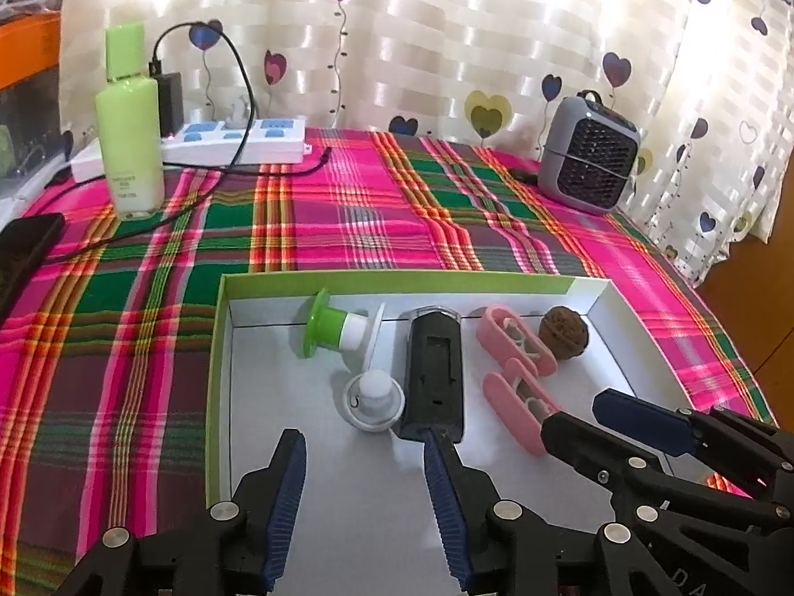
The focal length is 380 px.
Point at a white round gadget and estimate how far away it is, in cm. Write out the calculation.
Pixel: (372, 401)
Edge pixels: (351, 380), (395, 422)
Size in the image = √((395 − 351)² + (422 − 380)²) = 61 px
Actual size ≈ 2.5 cm
Distance from the camera = focal length × actual size / size in the image = 380 × 2.5 / 61 = 15.6 cm
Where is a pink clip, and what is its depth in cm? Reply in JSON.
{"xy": [517, 398], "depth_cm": 16.1}
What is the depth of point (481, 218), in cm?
30.0
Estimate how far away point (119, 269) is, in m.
0.202
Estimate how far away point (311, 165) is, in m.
0.328
